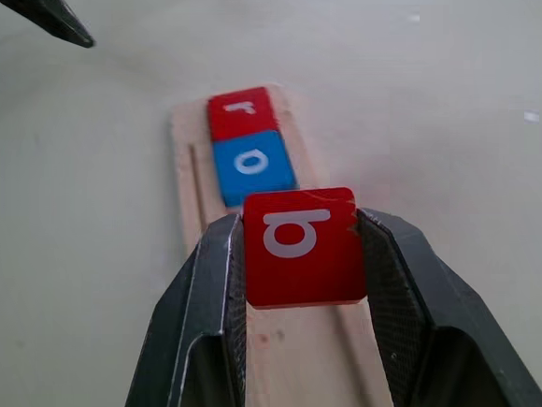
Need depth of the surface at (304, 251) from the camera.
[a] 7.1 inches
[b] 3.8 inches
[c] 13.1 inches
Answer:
b
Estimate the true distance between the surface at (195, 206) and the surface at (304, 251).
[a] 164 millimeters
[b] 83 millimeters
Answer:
b
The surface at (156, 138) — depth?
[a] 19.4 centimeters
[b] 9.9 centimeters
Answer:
a
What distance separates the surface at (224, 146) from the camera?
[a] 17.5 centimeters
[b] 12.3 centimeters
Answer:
a
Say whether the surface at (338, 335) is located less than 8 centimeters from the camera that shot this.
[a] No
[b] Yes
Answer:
a
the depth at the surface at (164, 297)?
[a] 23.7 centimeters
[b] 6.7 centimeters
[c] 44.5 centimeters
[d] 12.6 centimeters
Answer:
b
